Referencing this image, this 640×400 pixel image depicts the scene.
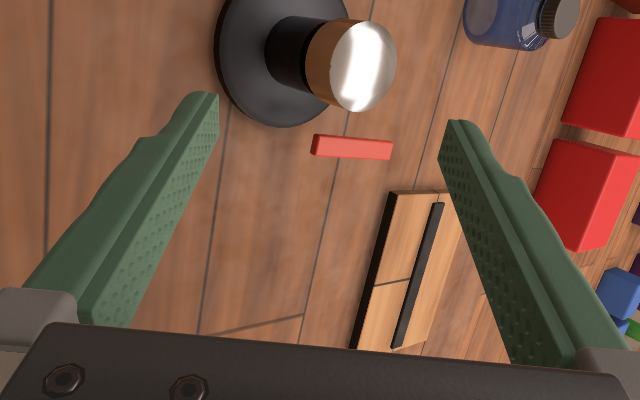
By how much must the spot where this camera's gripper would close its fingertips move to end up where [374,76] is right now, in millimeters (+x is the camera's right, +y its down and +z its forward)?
(30, -52, 125)

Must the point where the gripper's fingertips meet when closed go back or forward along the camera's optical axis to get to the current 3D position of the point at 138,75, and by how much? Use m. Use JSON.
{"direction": "forward", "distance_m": 0.137}

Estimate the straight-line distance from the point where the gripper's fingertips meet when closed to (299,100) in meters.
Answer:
0.212

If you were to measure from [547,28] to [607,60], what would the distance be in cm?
84.2

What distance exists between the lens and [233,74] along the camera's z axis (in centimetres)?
32.8

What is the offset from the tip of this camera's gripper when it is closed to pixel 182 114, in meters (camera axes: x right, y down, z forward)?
(-0.047, 0.000, -0.024)

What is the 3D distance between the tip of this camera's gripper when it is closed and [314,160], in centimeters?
25.3

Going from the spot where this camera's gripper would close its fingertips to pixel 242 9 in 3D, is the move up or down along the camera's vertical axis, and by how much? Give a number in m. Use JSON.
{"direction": "up", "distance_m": 0.105}

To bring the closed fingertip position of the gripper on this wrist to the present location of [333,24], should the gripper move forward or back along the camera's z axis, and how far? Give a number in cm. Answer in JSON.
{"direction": "forward", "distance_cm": 12.0}

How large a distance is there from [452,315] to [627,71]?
78.3 cm

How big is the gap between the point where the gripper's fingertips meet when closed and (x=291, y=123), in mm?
213

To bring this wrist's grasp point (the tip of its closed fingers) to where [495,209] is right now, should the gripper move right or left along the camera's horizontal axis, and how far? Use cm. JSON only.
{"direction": "right", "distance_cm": 4.1}

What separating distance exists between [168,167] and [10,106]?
0.213m

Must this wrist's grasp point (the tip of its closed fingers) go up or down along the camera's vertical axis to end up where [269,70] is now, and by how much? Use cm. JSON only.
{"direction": "up", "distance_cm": 7.0}

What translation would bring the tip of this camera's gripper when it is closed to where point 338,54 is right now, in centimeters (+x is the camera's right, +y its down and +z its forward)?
(0.7, -6.0, 10.7)

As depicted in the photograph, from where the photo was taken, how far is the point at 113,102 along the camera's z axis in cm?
30.0

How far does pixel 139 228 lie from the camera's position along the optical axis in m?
0.097

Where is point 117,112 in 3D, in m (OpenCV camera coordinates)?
(-0.134, -0.058, 0.304)

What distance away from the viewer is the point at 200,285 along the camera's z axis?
0.394m

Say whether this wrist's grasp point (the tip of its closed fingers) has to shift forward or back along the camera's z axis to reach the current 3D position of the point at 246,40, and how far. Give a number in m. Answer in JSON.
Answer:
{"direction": "forward", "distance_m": 0.159}
